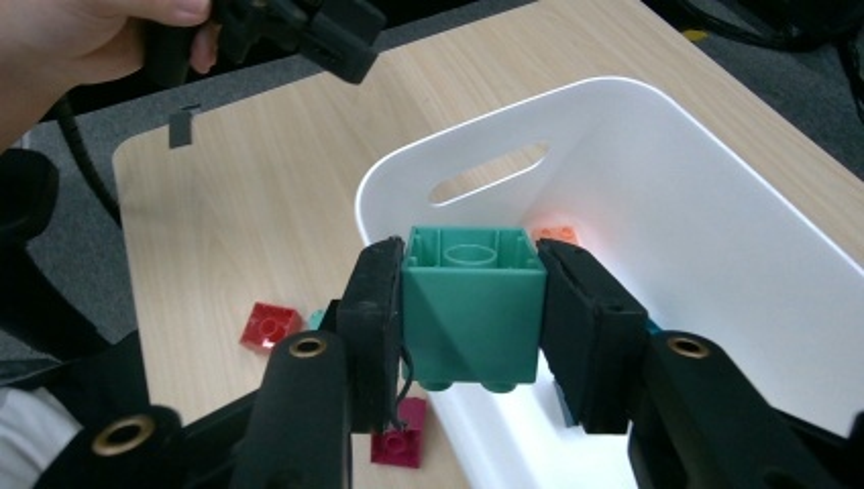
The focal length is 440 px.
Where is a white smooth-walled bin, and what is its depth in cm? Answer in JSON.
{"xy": [714, 235], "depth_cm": 24.3}
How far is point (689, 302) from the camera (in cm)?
28.0
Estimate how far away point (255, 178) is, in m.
0.403
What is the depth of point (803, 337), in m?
0.216
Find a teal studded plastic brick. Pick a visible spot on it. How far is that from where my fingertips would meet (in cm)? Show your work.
Where the fingertips would meet: at (466, 269), depth ≈ 11.2 cm
Teal studded plastic brick: at (469, 306), depth ≈ 8.8 cm
Ahead = object depth − fingertip depth = 8.8 − 11.2 = -2.4 cm
Right of the fingertips ≈ -0.1 cm
Down from the fingertips ≈ 0.6 cm
Distance = √(ahead² + right² + down²) = √((-2.4)² + (-0.1)² + 0.6²) = 2.5 cm
